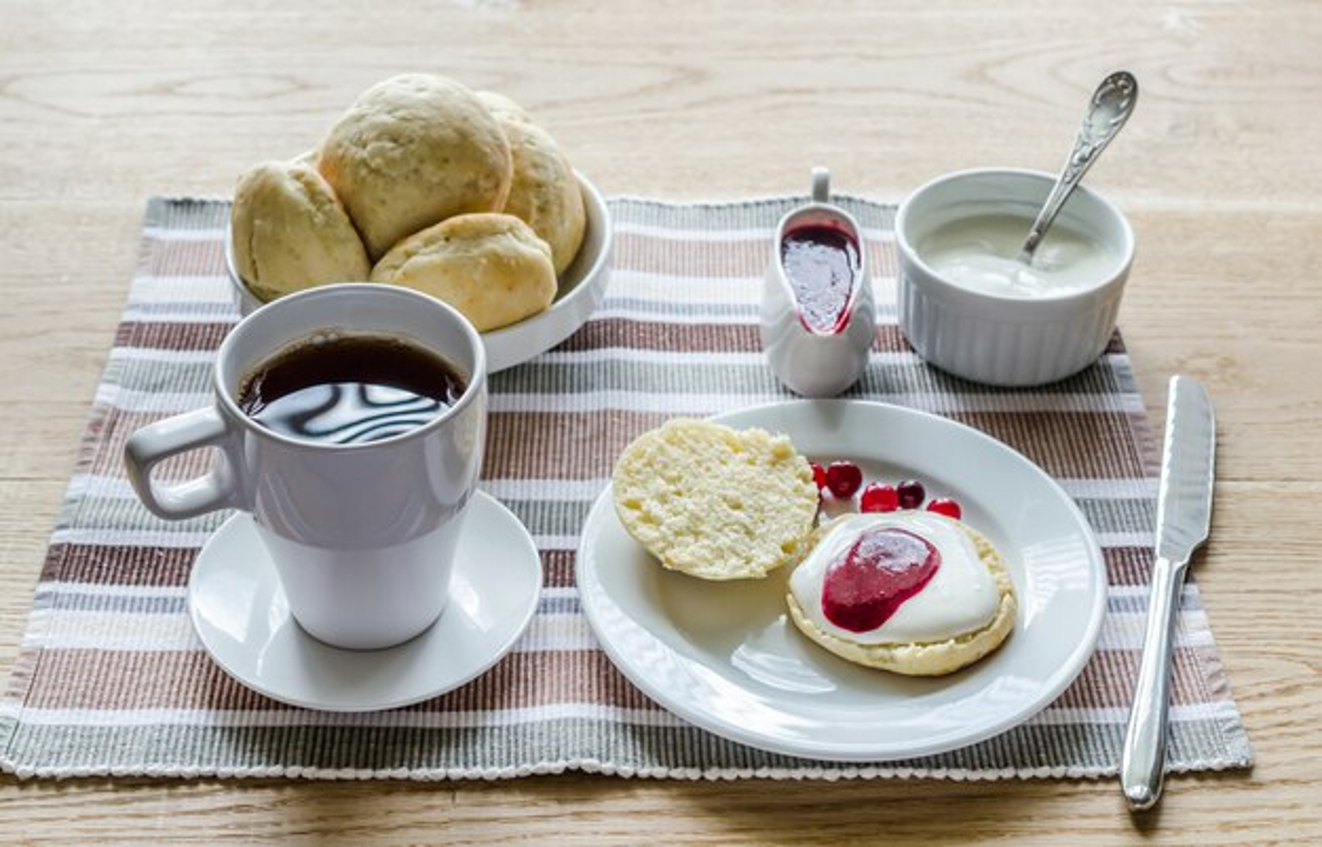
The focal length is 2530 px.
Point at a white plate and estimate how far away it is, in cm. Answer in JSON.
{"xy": [809, 685], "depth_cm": 94.1}
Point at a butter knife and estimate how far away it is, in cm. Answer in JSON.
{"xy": [1171, 575], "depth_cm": 98.7}
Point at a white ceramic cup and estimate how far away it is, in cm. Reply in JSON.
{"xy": [336, 491], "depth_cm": 88.3}
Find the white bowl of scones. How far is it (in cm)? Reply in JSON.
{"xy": [429, 214], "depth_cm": 105.4}
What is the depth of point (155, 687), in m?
0.947
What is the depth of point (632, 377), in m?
1.107
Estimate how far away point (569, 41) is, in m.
1.349
